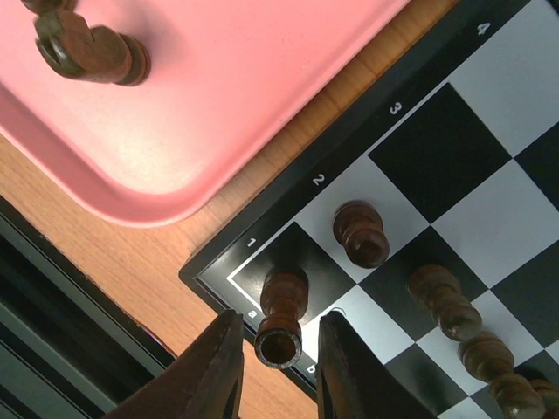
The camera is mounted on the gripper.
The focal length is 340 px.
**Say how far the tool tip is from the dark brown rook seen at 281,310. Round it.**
It's 0.01 m.

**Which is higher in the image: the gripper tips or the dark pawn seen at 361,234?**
In the image, the dark pawn seen at 361,234 appears higher than the gripper tips.

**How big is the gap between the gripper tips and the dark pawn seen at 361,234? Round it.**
0.03 m from the fingertips.

